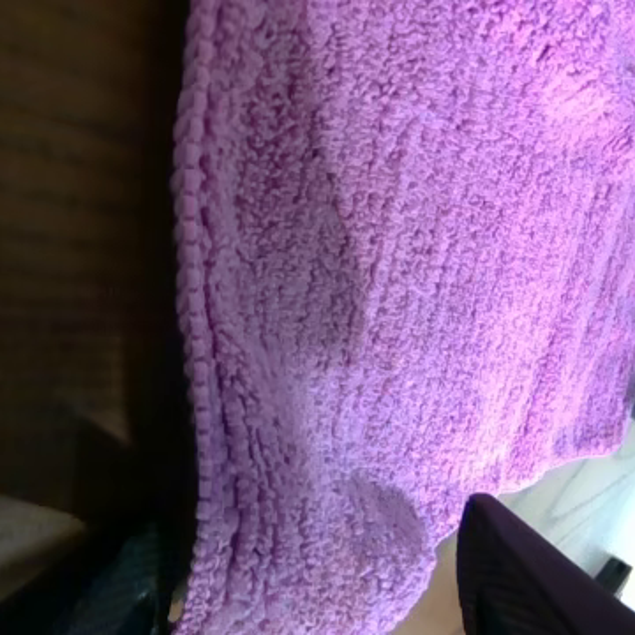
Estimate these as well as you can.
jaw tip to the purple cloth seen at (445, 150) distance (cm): 8.0
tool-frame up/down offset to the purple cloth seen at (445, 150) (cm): up by 5.1
